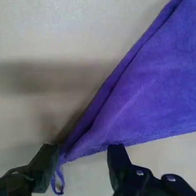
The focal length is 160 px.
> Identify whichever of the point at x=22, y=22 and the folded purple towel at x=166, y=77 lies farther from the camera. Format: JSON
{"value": "folded purple towel at x=166, y=77"}
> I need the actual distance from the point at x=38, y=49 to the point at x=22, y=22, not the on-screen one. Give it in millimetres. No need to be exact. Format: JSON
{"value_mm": 22}
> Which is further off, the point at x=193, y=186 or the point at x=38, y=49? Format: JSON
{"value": "point at x=193, y=186"}
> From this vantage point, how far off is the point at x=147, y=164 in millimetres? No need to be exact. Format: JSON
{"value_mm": 198}
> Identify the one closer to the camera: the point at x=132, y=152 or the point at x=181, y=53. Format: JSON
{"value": "point at x=181, y=53"}
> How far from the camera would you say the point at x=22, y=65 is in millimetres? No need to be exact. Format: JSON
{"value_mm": 130}
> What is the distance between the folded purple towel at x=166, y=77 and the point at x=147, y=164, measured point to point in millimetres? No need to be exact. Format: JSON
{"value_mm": 113}
